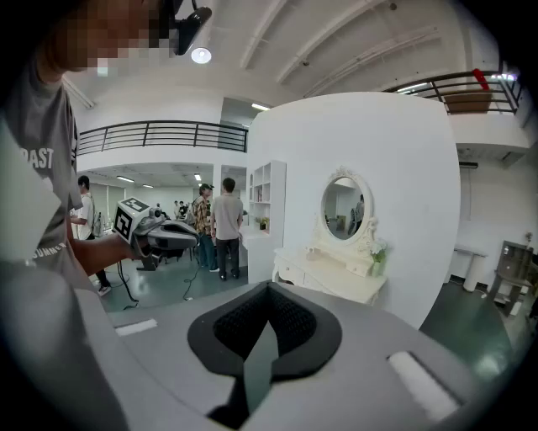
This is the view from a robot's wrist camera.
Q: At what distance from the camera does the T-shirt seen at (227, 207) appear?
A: 179.9 cm or so.
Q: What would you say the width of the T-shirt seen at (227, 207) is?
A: My estimate is 40.8 cm.
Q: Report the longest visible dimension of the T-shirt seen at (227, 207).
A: 66.3 cm.
